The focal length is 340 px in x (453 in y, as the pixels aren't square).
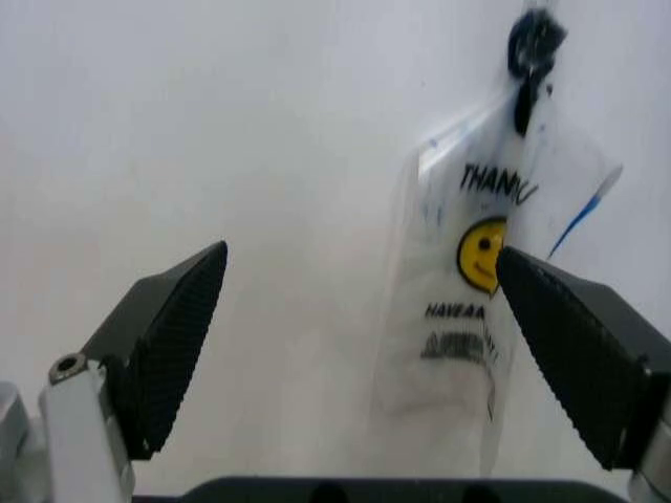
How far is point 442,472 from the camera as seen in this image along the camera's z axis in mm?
575

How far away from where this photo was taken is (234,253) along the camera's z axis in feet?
1.436
